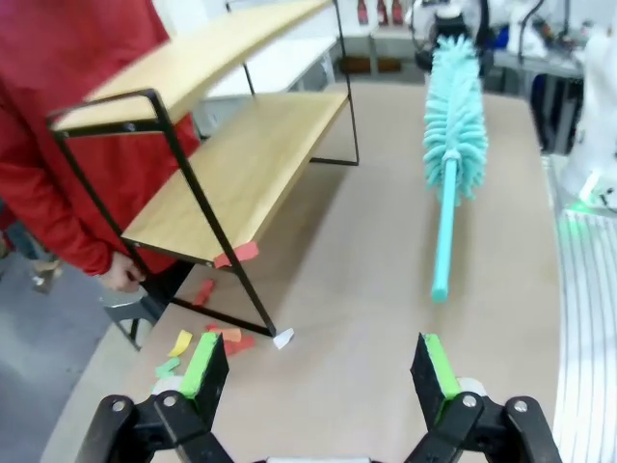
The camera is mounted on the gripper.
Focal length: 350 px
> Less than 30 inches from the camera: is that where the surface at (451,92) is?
Yep
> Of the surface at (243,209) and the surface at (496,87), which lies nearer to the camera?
The surface at (243,209)
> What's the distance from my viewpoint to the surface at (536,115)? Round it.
81 inches
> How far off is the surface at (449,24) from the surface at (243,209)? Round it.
17 inches
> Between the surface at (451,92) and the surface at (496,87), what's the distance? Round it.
109 inches
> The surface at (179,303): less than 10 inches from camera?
Nope
